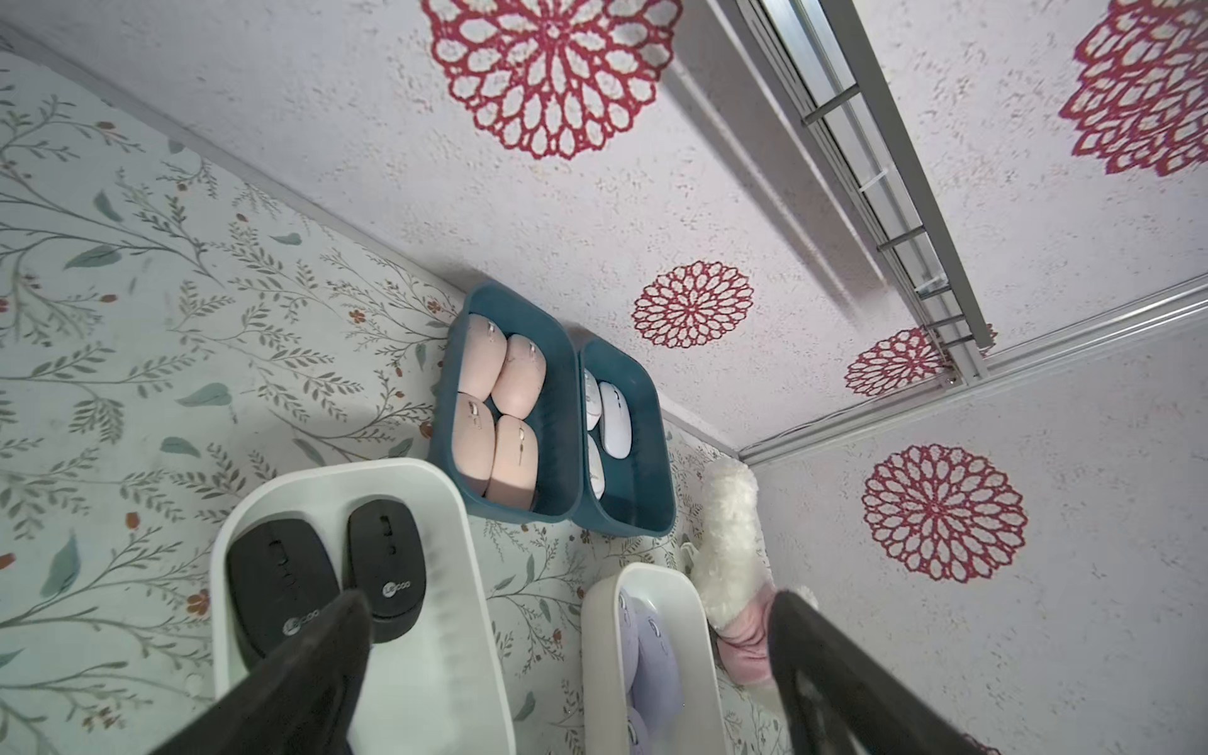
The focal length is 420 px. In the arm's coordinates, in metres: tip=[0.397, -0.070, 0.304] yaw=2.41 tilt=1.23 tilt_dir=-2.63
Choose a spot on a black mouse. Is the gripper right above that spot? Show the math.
Black mouse: pixel (387, 572)
Where the gripper would land: (268, 672)
Gap right in the image: about 0.051 m
Gap up in the image: about 0.061 m
Image right, in the arm's axes = (cos(yaw), sin(yaw)) = (cos(2.41), sin(2.41)) = (-0.744, 0.668)
Image up, in the arm's axes = (-sin(yaw), cos(yaw)) = (-0.668, -0.744)
Move = gap right * image right + gap up * image up = 0.051 * (-0.744, 0.668) + 0.061 * (-0.668, -0.744) = (-0.079, -0.011) m
Target = tip + move = (0.397, -0.070) + (-0.079, -0.011) = (0.318, -0.081) m
Length of the move = sqrt((-0.079)^2 + (-0.011)^2) = 0.080 m
Lined up (within 0.02 m)? 0.080 >= 0.02, so no
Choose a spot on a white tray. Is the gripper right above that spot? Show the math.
White tray: pixel (434, 701)
Where the gripper would land: (268, 672)
Gap right in the image: about 0.121 m
Gap up in the image: about -0.014 m
Image right, in the arm's axes = (cos(yaw), sin(yaw)) = (cos(2.41), sin(2.41)) = (-0.744, 0.668)
Image up, in the arm's axes = (-sin(yaw), cos(yaw)) = (-0.668, -0.744)
Move = gap right * image right + gap up * image up = 0.121 * (-0.744, 0.668) + (-0.014) * (-0.668, -0.744) = (-0.081, 0.091) m
Target = tip + move = (0.397, -0.070) + (-0.081, 0.091) = (0.316, 0.021) m
Length of the move = sqrt((-0.081)^2 + 0.091^2) = 0.122 m
Lined up (within 0.02 m)? 0.122 >= 0.02, so no
